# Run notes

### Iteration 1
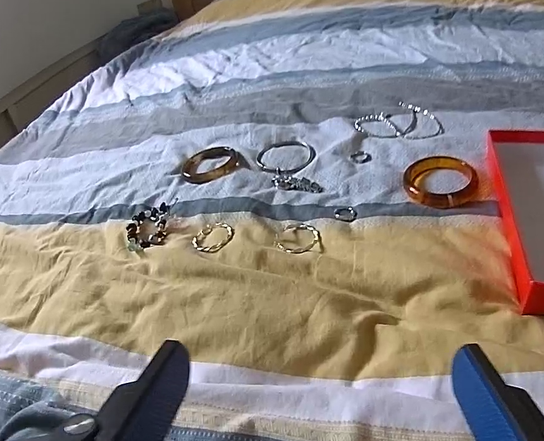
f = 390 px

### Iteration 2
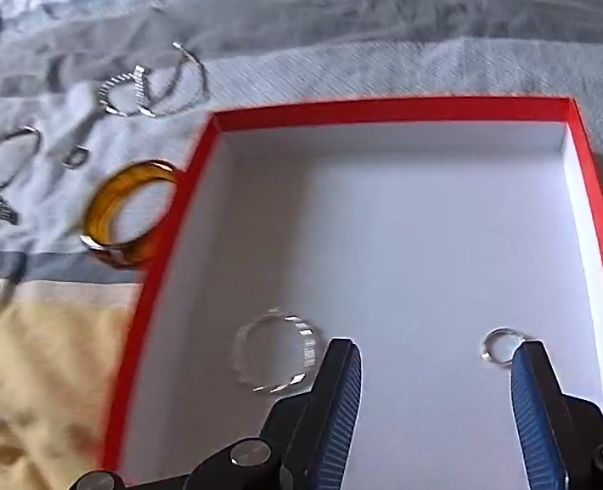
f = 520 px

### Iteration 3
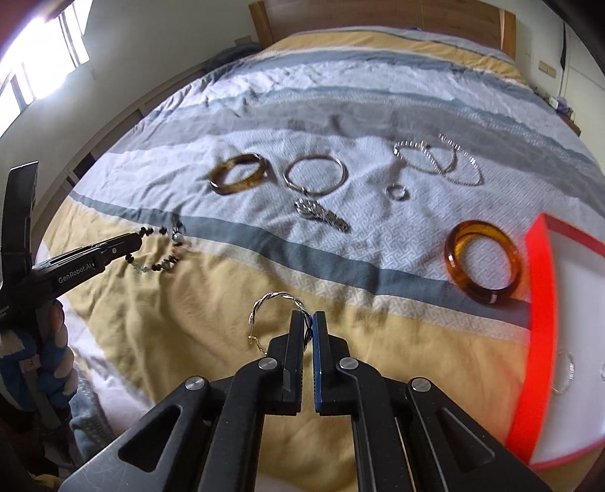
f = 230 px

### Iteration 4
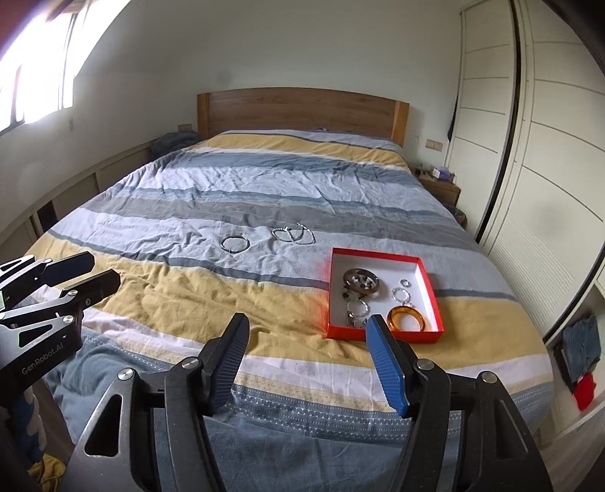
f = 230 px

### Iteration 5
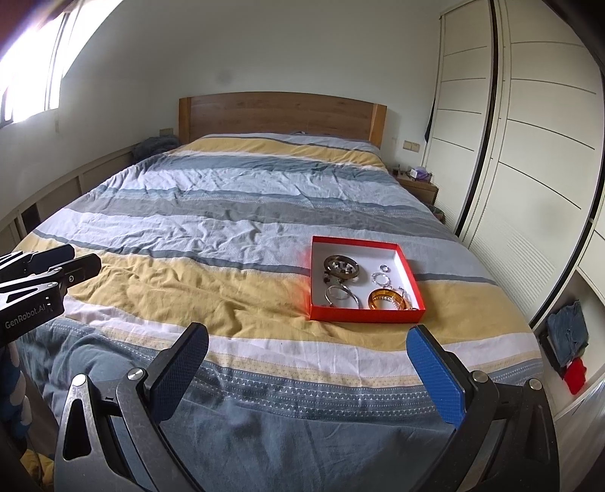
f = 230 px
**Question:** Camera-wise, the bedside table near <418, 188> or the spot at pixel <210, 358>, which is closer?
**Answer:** the spot at pixel <210, 358>

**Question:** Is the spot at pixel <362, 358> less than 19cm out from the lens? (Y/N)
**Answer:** N

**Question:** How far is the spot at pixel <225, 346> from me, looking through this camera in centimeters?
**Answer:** 30.0cm

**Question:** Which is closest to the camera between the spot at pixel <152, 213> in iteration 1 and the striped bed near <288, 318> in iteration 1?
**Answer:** the striped bed near <288, 318> in iteration 1

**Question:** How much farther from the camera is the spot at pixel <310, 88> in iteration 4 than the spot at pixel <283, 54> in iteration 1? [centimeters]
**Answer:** 67.0cm

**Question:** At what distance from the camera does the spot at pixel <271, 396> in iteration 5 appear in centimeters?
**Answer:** 25.6cm

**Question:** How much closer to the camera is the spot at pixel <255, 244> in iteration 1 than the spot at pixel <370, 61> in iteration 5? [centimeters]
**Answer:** 108.4cm

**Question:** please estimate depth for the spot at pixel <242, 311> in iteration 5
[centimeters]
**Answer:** 37.1cm

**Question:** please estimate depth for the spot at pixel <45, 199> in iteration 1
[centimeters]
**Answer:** 57.1cm

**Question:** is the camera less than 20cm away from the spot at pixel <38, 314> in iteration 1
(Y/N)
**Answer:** N

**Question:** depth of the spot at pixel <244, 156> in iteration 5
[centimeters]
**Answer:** 131.7cm

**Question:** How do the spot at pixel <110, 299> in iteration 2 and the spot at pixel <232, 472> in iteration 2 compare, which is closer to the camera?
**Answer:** the spot at pixel <232, 472> in iteration 2

